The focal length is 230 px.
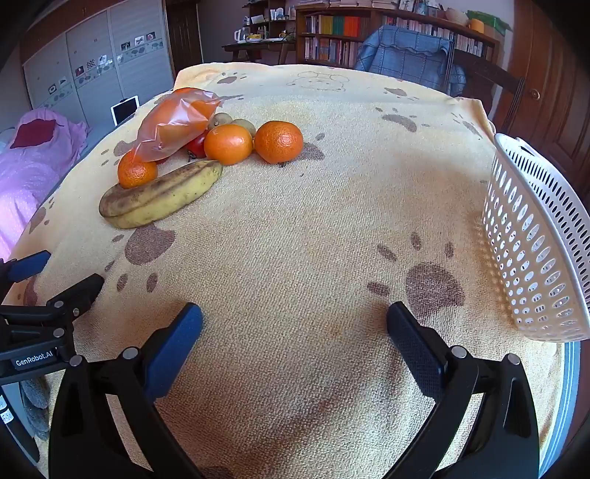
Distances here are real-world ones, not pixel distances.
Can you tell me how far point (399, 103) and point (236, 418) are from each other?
38.9cm

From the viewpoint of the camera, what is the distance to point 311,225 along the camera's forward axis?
145mm

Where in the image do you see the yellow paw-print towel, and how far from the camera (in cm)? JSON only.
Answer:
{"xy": [312, 227], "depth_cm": 14.4}

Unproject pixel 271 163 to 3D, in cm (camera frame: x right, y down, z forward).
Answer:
(-1.7, -6.3, 17.5)

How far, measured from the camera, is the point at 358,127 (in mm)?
214

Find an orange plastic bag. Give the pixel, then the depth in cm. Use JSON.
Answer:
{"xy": [177, 123], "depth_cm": 13.3}

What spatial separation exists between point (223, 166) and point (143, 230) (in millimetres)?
86

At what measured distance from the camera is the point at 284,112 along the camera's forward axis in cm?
22.9

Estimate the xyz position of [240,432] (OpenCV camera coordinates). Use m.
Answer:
(-0.024, 0.088, 0.075)

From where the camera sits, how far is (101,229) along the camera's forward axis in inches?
5.78

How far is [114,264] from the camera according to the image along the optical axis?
128mm

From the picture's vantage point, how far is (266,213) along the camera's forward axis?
151mm

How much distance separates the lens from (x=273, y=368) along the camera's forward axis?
9.6 cm

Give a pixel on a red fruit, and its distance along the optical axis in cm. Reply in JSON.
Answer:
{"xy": [197, 147], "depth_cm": 17.9}

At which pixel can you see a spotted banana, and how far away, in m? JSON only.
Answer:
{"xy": [159, 195], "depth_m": 0.133}

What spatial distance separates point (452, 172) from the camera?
179 mm

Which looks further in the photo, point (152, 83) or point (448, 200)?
point (152, 83)

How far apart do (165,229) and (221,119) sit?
0.425 ft

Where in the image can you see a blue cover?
[406,54]

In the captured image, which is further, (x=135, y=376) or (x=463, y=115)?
(x=463, y=115)

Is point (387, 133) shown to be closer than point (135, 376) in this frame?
No

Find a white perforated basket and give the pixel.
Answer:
(538,236)

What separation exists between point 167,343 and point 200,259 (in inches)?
2.64
